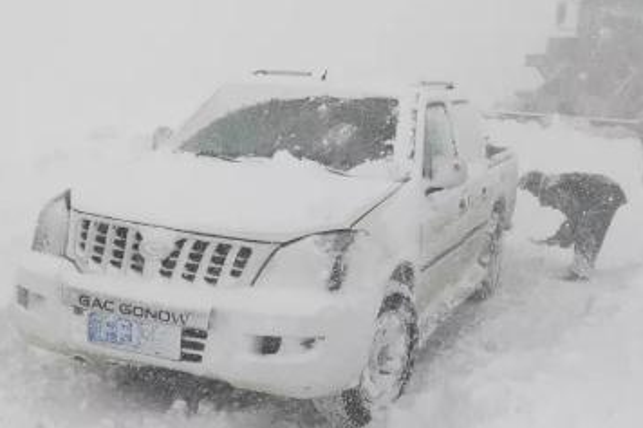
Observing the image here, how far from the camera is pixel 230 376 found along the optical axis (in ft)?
12.5

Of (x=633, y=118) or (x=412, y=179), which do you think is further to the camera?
(x=633, y=118)

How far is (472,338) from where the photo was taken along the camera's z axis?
19.1ft

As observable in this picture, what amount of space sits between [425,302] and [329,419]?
3.38 feet

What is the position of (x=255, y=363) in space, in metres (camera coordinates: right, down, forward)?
(-0.28, 0.63, 3.78)

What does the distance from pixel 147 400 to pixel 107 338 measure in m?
0.62

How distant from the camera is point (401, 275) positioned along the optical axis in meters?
4.53

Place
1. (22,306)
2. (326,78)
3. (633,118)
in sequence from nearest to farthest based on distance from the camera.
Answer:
(22,306)
(326,78)
(633,118)

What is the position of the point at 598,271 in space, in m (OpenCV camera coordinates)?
(2.28, 0.47, 7.38)

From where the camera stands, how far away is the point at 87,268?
13.4ft

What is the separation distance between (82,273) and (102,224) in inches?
9.4

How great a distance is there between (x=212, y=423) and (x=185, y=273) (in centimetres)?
81

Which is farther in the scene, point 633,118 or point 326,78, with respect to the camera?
point 633,118

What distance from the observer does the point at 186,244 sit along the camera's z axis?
3917 mm

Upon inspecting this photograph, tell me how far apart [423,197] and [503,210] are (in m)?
2.13

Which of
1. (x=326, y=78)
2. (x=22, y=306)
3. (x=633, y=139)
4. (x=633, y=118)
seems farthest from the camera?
(x=633, y=118)

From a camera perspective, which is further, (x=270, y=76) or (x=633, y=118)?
(x=633, y=118)

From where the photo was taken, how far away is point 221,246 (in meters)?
3.91

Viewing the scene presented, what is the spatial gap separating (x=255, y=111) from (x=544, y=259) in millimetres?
3708

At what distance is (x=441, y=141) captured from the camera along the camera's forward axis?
541 centimetres

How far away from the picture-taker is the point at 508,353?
5.31 meters

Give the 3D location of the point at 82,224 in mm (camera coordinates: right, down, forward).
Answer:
(-1118, 51, 4162)

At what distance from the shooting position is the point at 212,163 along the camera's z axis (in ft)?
16.0
